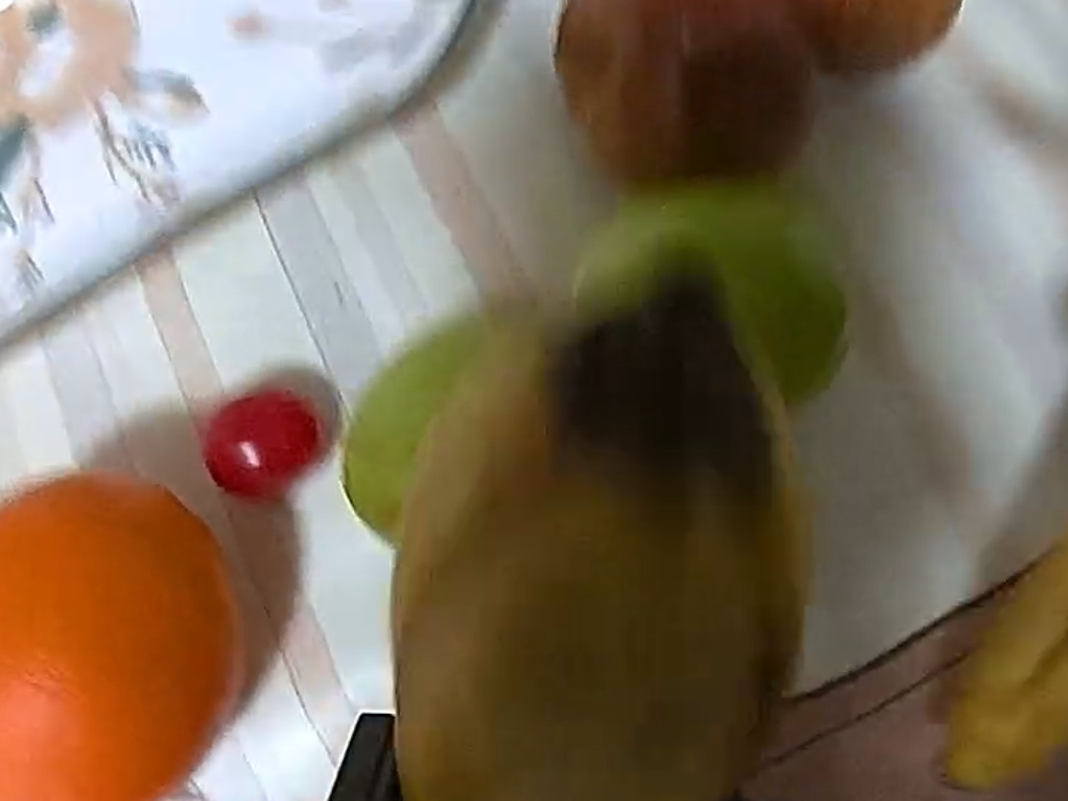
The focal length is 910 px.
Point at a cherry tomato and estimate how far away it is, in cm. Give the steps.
Position in the image: (262, 441)
Edges: (215, 481), (306, 400)
Span in the image = √((306 - 215)² + (481 - 400)²) = 122 px
Physical span ≈ 3.2 cm
Distance from the camera = focal length · physical span / span in the image = 910 · 3.2 / 122 = 23.9 cm
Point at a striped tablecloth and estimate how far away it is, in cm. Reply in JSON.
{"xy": [966, 205], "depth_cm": 24.4}
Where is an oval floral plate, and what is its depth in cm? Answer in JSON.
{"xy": [137, 86], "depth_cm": 27.0}
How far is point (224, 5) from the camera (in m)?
0.271
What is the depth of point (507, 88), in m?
0.263
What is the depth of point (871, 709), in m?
0.224
